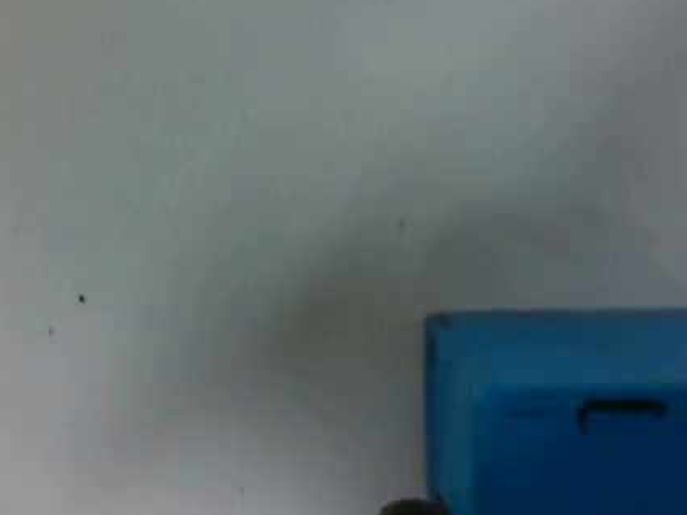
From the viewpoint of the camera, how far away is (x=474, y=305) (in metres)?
0.145

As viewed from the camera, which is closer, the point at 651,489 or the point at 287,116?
the point at 651,489

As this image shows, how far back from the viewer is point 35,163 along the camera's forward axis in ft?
0.465

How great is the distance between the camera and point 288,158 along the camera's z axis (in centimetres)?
14.2

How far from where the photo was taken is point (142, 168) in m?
0.142

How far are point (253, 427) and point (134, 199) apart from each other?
0.038 metres

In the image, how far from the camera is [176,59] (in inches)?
5.56

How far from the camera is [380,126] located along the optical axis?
142mm

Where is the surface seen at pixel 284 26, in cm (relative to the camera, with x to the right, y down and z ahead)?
(-0.8, -3.2, 14.1)

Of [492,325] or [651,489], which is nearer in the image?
[651,489]

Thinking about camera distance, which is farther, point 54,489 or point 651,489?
point 54,489

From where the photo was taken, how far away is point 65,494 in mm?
145

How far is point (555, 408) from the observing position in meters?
0.097

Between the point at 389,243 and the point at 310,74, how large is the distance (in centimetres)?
2.7

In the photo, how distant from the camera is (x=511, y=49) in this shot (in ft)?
0.466

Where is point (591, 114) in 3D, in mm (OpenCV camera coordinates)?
(34, -20, 143)

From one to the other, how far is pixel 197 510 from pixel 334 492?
0.021m

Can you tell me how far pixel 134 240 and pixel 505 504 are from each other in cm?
7.0

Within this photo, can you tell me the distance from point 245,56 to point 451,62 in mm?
29

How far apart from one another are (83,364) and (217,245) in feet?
0.087

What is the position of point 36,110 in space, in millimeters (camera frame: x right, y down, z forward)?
(-44, -21, 141)
